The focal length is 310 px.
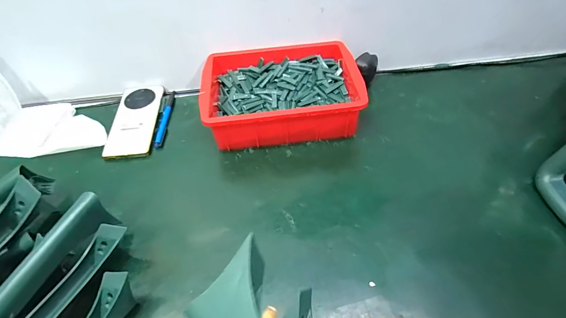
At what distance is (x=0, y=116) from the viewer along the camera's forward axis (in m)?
0.523

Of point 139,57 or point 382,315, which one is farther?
point 139,57

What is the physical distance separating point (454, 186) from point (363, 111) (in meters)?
0.190

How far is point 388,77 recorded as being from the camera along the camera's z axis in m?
0.585

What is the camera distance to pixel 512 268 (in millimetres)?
351

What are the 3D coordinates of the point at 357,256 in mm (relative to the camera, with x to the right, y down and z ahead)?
(90, 118, 373)

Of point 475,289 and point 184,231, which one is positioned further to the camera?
point 184,231

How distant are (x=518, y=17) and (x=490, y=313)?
54.9 cm

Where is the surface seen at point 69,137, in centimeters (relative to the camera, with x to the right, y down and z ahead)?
(-35.7, -3.7, 51.4)

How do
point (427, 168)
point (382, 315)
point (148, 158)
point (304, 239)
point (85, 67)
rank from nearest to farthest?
1. point (382, 315)
2. point (304, 239)
3. point (427, 168)
4. point (148, 158)
5. point (85, 67)

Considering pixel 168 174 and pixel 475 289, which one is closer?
pixel 475 289

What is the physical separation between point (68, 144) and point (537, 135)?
0.728 m

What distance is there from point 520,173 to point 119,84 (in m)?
0.766

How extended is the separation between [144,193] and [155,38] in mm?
424

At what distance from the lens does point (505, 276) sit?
34.4 centimetres

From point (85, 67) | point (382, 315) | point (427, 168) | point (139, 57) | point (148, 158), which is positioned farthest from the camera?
point (139, 57)

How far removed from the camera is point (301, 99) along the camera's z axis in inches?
20.65

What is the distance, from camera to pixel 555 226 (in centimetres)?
38.0

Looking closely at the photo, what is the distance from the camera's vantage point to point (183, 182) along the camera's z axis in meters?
0.465

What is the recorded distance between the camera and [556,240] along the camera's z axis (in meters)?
0.371

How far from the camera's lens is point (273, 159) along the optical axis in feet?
1.559

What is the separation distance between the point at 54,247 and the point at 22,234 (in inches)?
2.08

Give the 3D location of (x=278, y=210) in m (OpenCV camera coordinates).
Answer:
(-0.006, 0.070, 0.419)
